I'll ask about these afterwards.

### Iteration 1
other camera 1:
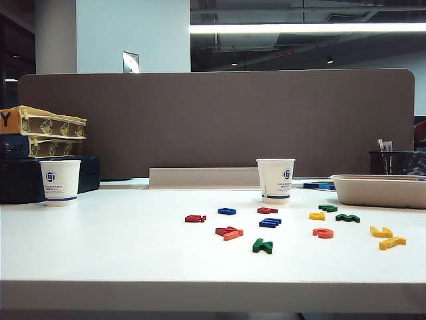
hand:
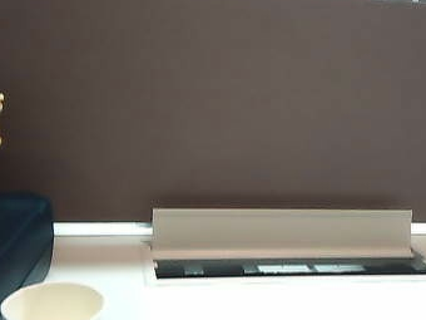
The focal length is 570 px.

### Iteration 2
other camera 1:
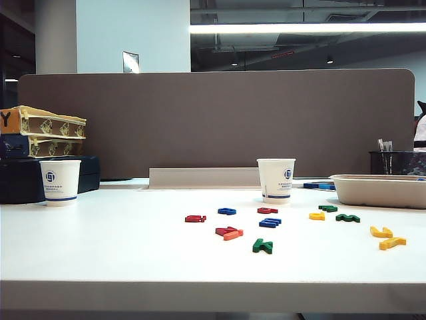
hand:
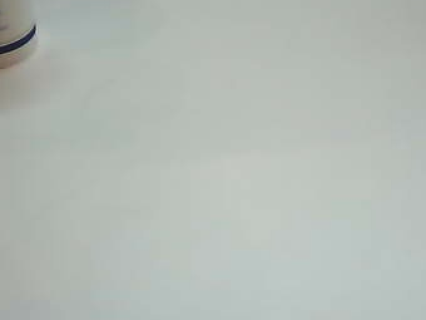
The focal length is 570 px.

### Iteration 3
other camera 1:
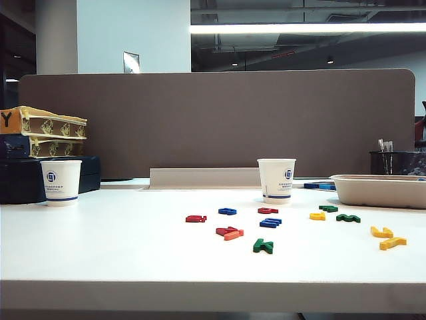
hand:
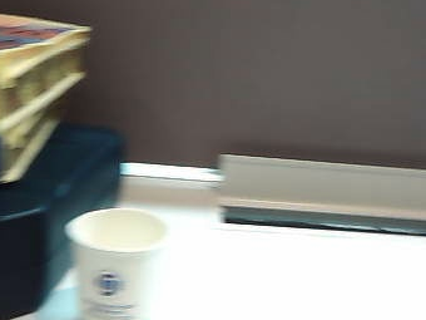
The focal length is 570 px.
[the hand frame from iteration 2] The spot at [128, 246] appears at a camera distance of 10 in.
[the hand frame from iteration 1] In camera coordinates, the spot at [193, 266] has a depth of 28 in.
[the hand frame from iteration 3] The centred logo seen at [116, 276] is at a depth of 16 in.
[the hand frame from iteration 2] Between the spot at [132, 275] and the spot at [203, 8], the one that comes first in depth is the spot at [132, 275].
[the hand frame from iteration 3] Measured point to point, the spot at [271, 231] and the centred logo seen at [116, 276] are 11 in apart.
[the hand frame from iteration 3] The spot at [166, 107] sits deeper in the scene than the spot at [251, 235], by 4 in.
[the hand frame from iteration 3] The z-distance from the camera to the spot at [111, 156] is 24 in.
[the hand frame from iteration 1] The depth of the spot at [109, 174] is 30 in.
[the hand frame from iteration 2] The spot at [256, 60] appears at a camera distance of 14 in.
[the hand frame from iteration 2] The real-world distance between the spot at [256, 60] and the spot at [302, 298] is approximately 7 in.
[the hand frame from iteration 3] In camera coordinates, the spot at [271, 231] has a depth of 25 in.
